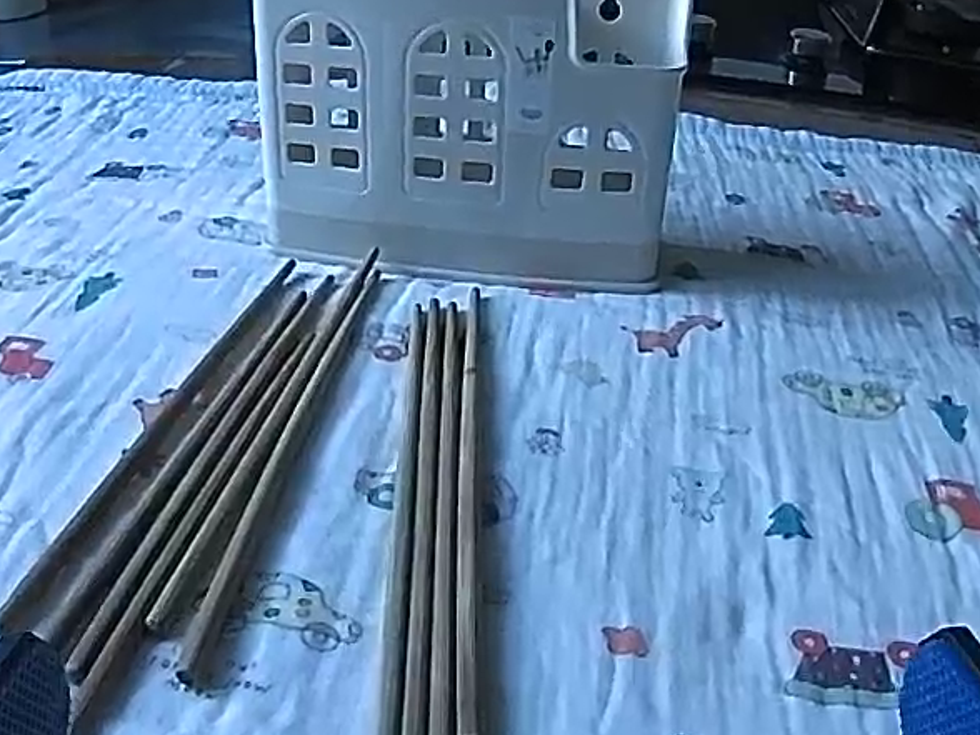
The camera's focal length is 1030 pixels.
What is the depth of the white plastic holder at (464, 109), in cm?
46.4
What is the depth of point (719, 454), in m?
0.368
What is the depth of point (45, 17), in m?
0.966
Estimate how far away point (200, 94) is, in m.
0.696
